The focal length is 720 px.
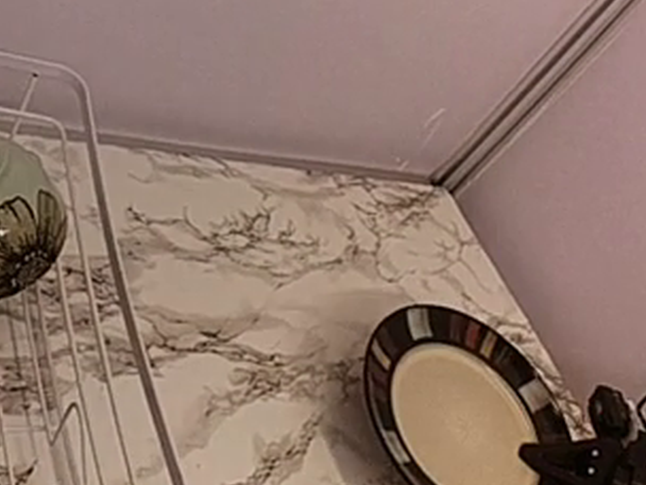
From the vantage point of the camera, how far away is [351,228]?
2.411 feet

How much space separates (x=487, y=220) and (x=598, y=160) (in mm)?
175

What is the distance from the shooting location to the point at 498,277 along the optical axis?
84.5 cm

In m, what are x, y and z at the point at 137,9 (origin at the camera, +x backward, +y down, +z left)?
(-0.529, -0.179, 0.147)

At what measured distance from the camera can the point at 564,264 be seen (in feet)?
2.735

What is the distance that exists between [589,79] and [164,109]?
0.503m

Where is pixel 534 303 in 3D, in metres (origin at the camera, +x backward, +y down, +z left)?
(-0.864, 0.078, -0.261)

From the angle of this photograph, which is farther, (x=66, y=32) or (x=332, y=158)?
(x=332, y=158)

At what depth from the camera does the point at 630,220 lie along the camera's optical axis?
76.9 cm

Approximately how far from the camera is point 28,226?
1.299ft

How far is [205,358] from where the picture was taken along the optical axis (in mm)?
519

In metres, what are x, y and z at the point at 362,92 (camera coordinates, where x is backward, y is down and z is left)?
(-0.734, -0.155, -0.041)

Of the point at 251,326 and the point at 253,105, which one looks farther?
the point at 253,105

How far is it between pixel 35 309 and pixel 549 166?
2.068 feet

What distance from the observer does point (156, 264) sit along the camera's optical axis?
55.0cm

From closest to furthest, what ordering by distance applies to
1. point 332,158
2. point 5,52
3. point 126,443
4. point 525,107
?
point 126,443 < point 5,52 < point 332,158 < point 525,107

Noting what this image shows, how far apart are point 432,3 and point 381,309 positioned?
299 mm

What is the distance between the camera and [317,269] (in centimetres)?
66.0

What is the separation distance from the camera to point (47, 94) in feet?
1.817

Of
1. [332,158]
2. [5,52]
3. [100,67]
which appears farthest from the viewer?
[332,158]

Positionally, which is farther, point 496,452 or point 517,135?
point 517,135

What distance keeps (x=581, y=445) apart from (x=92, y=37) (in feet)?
1.725

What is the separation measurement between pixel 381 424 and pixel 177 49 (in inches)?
13.50
